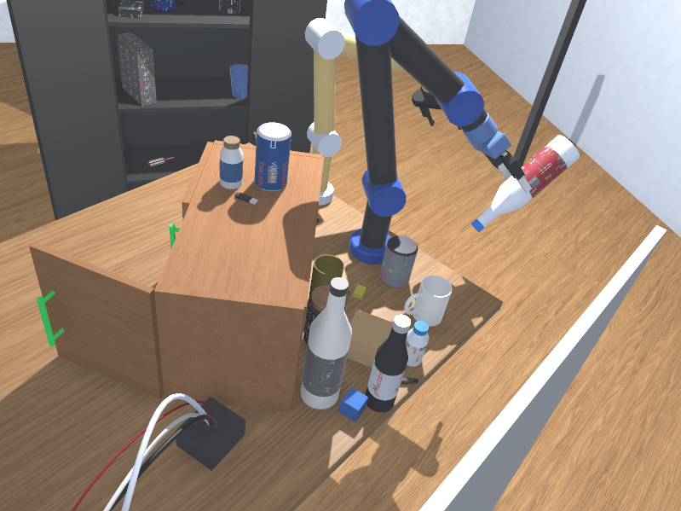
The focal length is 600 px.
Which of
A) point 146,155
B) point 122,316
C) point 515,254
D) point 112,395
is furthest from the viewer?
point 515,254

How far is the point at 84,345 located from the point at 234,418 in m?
0.316

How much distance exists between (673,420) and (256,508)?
1.862 meters

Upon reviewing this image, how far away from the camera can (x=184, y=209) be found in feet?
3.731

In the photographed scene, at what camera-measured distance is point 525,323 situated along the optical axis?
8.241 feet

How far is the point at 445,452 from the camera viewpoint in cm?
199.1

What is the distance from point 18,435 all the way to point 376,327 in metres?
0.689

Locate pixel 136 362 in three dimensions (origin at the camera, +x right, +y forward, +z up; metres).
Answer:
(-0.367, 1.073, -0.192)

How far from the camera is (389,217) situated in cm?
144.1

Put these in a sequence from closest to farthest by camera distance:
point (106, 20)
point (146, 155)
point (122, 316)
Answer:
point (122, 316)
point (106, 20)
point (146, 155)

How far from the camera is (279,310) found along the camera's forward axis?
962mm

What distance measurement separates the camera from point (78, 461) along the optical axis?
1010 millimetres

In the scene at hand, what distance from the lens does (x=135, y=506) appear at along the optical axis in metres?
0.967

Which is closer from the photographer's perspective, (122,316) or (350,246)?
(122,316)

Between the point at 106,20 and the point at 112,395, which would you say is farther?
the point at 106,20

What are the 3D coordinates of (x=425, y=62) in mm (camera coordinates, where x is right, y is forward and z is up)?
(174, 1216, 393)

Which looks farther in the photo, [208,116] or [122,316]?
[208,116]

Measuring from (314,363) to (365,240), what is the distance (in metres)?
0.483

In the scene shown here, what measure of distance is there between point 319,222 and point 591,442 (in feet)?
4.276

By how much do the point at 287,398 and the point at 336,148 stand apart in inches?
28.02

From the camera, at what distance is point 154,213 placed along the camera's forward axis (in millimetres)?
1537

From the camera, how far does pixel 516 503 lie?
6.188 ft

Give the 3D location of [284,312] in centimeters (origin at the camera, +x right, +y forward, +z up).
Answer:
(-9.1, 96.4, -9.2)
